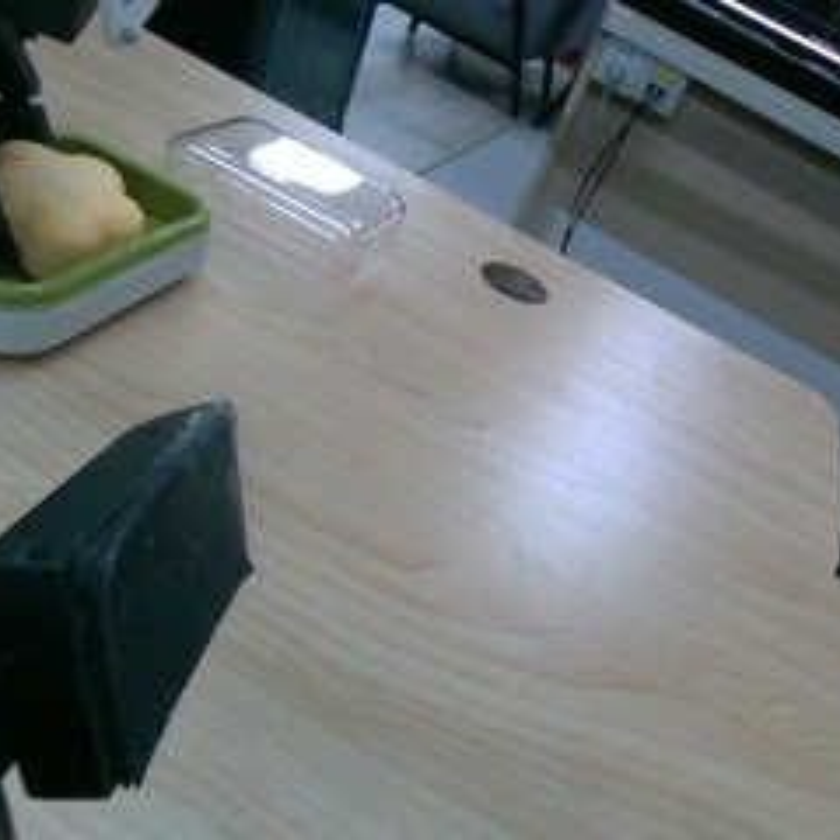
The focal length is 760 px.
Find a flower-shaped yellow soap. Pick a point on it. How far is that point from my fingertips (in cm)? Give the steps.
Where the fingertips would meet: pixel (562, 478), depth: about 11.2 cm
Flower-shaped yellow soap: pixel (75, 218), depth: about 30.2 cm
Forward = object depth - fingertip depth = 30.2 - 11.2 = 19.0 cm
Right of the fingertips: about -17.9 cm
Down from the fingertips: about -9.0 cm
Distance = sqrt(forward^2 + right^2 + down^2) = sqrt(19.0^2 + (-17.9)^2 + (-9.0)^2) = 27.6 cm
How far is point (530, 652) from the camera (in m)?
0.28
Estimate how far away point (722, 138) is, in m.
1.21
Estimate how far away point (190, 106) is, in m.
0.53
